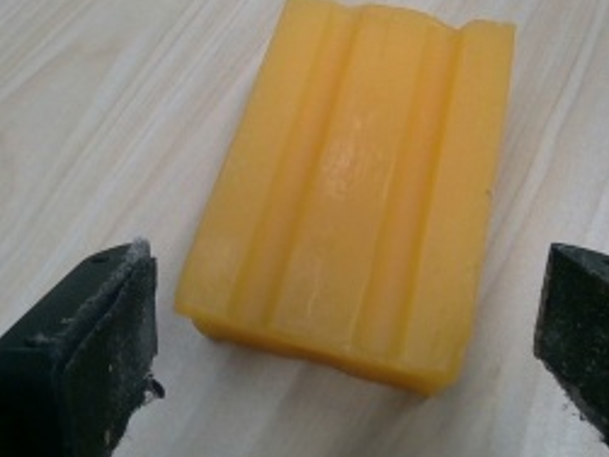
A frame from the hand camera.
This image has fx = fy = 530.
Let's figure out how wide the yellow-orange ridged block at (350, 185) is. About 69mm.
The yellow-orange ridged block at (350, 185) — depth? About 135mm.
